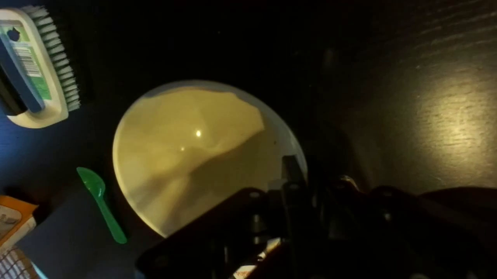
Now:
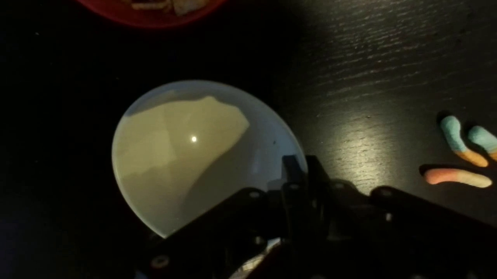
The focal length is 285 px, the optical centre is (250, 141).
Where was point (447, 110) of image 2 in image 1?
out of view
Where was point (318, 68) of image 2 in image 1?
[425, 13]
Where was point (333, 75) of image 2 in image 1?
[442, 20]
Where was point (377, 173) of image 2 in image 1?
[481, 132]
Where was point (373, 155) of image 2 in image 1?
[479, 112]
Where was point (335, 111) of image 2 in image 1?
[438, 61]
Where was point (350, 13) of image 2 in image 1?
out of view
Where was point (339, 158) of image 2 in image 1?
[437, 113]
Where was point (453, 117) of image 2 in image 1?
out of view
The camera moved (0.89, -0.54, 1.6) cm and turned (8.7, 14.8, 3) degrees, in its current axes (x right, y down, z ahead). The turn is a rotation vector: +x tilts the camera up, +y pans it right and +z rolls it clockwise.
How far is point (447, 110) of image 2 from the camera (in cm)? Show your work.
Same point in image 1: out of view, so can't triangulate
Depth ≈ 21.8 cm
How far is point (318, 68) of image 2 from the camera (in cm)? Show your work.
Same point in image 1: (425, 13)
Lens distortion: small
Corrected for the turn = (425, 13) rotated by (-8.7, -14.8, -3) degrees = (325, 67)
Shift in x = 325 − 318 = 7 px, too small to triangulate
Depth ≈ 20.7 cm
